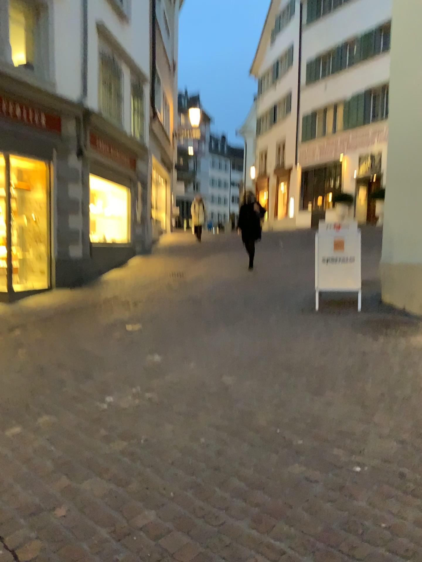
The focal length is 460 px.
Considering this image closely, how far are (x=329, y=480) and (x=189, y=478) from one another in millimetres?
658

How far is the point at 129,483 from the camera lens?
7.36ft

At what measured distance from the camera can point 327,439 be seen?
2502 millimetres

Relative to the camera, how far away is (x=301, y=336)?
4.30 m

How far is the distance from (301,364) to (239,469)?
1596 millimetres

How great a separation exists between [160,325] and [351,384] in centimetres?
218

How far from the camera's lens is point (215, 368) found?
12.2ft

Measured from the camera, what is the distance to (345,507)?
1944 millimetres

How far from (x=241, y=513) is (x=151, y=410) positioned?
123 cm

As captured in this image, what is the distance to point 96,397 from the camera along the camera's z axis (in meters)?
3.35

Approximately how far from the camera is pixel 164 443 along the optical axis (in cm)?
260

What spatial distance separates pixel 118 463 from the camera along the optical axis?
7.97 ft

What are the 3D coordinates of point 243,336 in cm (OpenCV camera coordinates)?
(32, 58, 438)

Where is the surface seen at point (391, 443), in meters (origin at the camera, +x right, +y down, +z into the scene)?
(0.95, 0.89, 2.44)

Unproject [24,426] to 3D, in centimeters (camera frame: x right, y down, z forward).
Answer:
(-119, 97, 296)

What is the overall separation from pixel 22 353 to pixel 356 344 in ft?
10.2

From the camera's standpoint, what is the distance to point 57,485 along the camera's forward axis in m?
2.24
